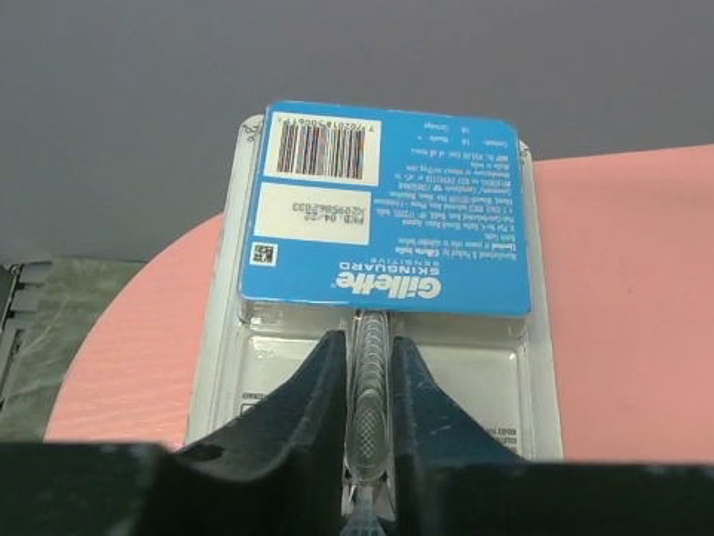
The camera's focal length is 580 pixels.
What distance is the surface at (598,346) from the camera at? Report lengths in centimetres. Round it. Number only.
17
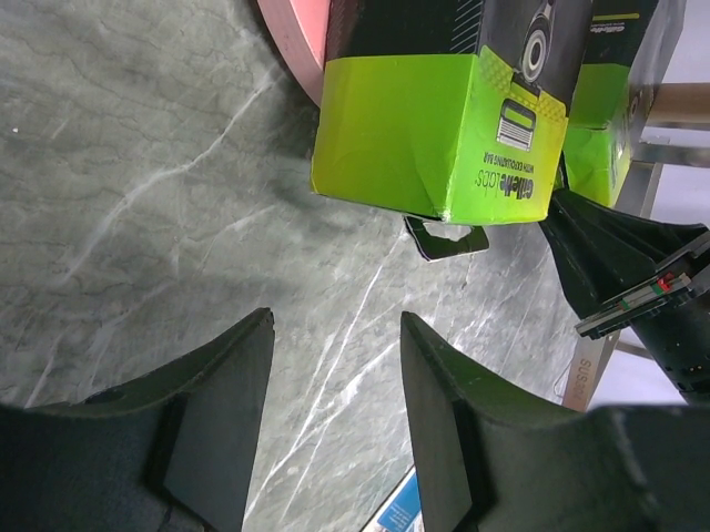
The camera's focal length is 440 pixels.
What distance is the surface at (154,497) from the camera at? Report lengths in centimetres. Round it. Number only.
7
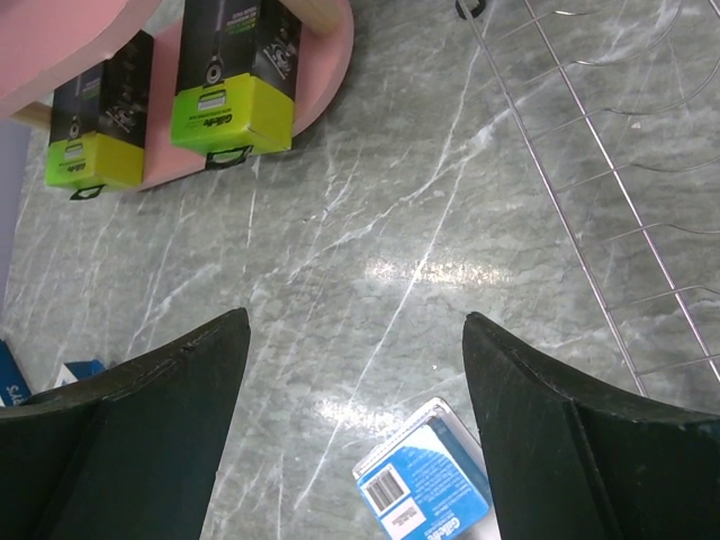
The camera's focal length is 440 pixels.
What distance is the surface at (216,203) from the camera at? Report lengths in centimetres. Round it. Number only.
48
